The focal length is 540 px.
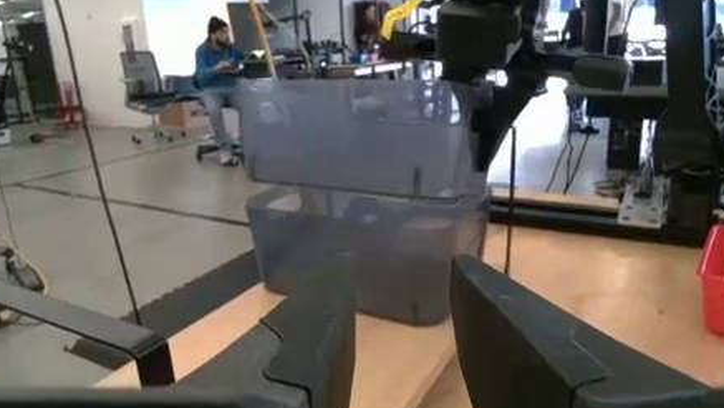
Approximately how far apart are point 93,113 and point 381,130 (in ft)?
20.517

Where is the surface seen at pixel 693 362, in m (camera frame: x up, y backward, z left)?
(-0.129, -0.442, -0.271)

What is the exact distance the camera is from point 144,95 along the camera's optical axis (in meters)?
5.602

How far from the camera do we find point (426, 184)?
1.245 feet

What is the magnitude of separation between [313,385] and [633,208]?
0.779 meters

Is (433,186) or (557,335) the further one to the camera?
(433,186)

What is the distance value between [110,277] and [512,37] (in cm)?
289.8

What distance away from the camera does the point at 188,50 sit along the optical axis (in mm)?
5684

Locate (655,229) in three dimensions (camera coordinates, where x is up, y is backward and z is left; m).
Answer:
(-0.032, -0.682, -0.371)

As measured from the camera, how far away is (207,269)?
2836mm

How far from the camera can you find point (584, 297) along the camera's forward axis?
0.557m

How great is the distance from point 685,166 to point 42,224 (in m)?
4.006

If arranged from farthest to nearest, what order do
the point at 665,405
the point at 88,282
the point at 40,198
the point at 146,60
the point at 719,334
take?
the point at 146,60, the point at 40,198, the point at 88,282, the point at 719,334, the point at 665,405

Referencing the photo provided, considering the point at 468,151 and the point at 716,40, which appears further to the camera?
the point at 716,40

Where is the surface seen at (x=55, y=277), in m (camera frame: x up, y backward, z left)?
(-0.395, -2.835, 1.642)

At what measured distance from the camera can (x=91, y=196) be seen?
4235 mm

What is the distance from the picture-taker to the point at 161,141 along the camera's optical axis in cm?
576.0

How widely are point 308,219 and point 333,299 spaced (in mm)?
356

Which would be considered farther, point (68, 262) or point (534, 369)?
point (68, 262)

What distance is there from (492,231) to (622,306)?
23.4 centimetres

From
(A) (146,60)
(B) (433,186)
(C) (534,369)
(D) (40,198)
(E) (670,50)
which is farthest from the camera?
(A) (146,60)

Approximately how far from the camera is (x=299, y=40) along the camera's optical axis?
15.681ft

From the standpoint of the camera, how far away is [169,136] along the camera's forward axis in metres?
5.838
